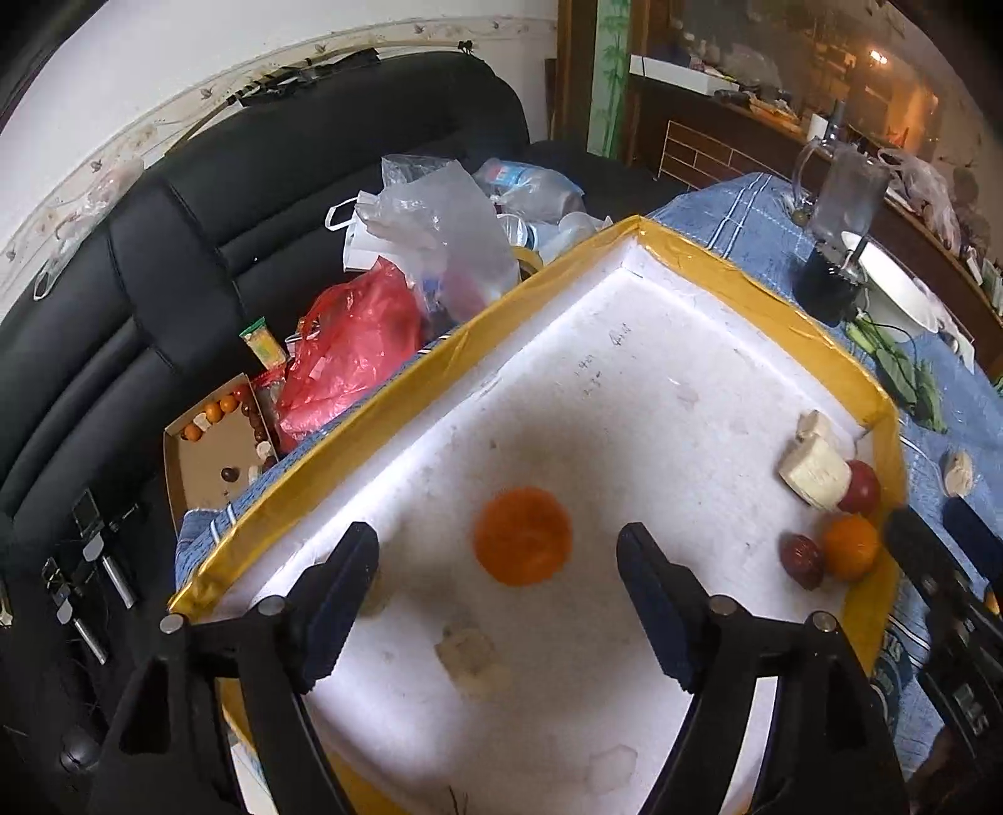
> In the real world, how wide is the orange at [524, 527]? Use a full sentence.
Edge to edge, the orange at [524, 527] spans 3.9 centimeters.
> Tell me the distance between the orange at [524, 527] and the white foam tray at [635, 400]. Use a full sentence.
The straight-line distance between the orange at [524, 527] and the white foam tray at [635, 400] is 8.6 centimeters.
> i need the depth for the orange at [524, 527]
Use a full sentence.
From the viewpoint of this photo, the orange at [524, 527] is 14.9 centimeters away.
